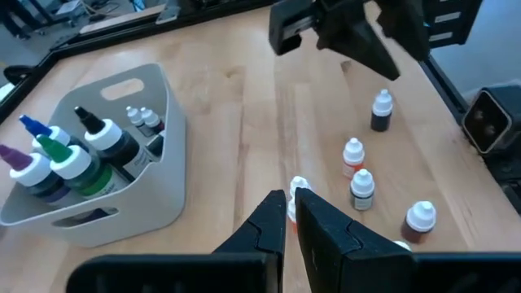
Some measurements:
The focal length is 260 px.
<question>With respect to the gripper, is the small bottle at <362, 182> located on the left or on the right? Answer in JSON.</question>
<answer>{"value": "right"}</answer>
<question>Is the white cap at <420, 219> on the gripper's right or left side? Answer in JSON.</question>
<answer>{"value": "right"}</answer>
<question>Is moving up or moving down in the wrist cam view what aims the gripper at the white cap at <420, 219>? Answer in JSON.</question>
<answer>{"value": "down"}</answer>
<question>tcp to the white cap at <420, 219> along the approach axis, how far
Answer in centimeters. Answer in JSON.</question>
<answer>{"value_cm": 5.8}</answer>
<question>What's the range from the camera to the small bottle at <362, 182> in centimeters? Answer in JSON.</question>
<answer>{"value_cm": 20.7}</answer>
